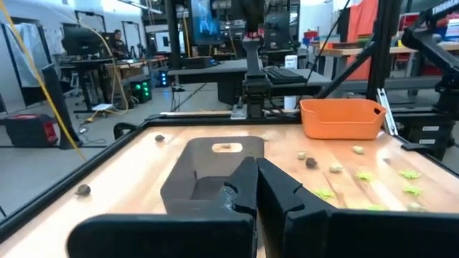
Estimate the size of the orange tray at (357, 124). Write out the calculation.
True size ≈ 19.7 cm
Edge pixels: (302, 119), (383, 119)
Size in pixels = 383 - 302 = 81 px
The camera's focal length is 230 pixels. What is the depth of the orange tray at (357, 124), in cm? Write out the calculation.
Distance = focal length × true size / size in pixels = 230 × 19.7 / 81 = 55.9 cm
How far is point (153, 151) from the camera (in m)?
0.602
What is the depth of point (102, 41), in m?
4.094
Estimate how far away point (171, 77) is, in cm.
118.6
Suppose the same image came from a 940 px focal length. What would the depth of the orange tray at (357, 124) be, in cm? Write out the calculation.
Distance = focal length × true size / size in pixels = 940 × 19.7 / 81 = 228.6 cm
